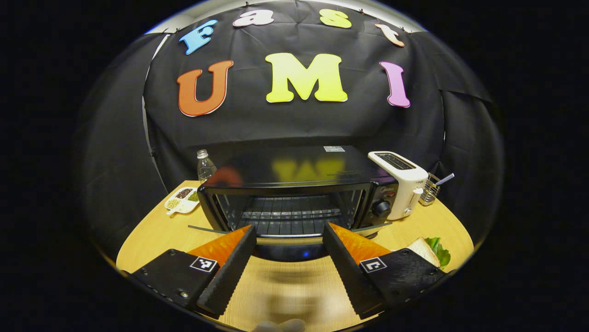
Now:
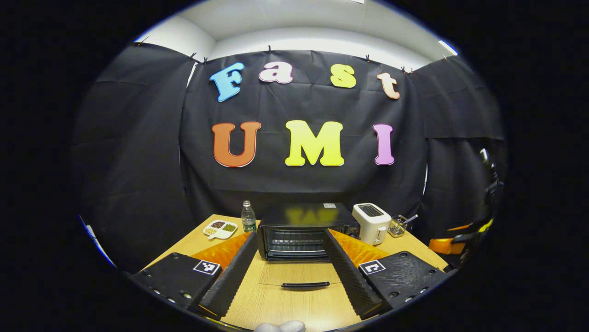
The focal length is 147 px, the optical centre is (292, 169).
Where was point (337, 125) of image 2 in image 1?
[335, 58]
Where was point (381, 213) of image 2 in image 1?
[411, 165]
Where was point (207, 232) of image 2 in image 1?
[169, 205]
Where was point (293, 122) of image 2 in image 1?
[276, 55]
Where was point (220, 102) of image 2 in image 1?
[187, 55]
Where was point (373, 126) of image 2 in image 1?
[381, 63]
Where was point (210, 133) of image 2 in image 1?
[175, 85]
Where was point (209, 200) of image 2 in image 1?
[181, 164]
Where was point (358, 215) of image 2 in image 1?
[381, 166]
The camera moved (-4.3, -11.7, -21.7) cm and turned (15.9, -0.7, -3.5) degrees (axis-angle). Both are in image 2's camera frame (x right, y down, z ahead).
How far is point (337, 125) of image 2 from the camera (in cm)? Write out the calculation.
Match in image 1: (335, 58)
Lens distortion: too large to triangulate
Depth by eye ≈ 80.1 cm
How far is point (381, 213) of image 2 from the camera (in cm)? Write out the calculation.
Match in image 1: (411, 165)
Lens distortion: too large to triangulate
Depth by eye ≈ 50.3 cm
